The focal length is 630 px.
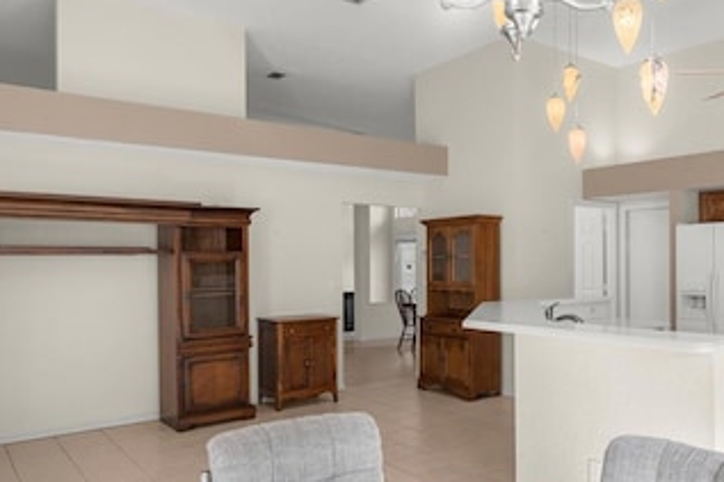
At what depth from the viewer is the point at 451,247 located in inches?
265

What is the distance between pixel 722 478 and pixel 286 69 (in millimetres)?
6655

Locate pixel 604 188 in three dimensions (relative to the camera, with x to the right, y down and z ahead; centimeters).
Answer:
(263, -57, 650)

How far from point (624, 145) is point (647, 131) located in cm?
32

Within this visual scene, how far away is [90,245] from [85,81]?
134 cm

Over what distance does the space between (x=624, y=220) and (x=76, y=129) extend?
213 inches

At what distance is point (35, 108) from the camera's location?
5281mm

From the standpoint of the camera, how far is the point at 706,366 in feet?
8.04

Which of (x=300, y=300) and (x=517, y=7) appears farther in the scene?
(x=300, y=300)

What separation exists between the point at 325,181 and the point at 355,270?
446cm

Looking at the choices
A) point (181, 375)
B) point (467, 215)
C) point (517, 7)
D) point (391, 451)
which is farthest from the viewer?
point (467, 215)

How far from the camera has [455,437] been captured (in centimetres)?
495

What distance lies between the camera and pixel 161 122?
18.5 ft

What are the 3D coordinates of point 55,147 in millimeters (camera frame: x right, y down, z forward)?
(-2365, -742, 5712)

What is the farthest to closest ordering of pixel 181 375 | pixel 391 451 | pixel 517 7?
1. pixel 181 375
2. pixel 391 451
3. pixel 517 7

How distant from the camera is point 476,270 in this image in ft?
20.8

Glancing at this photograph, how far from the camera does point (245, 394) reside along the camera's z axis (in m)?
5.81

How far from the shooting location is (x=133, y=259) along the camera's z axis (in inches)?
239

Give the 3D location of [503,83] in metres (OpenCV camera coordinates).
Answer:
(1.47, -1.60, 6.32)

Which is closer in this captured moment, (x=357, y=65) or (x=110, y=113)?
(x=110, y=113)

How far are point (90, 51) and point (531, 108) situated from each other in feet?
12.8

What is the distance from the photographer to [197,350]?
5.65 metres
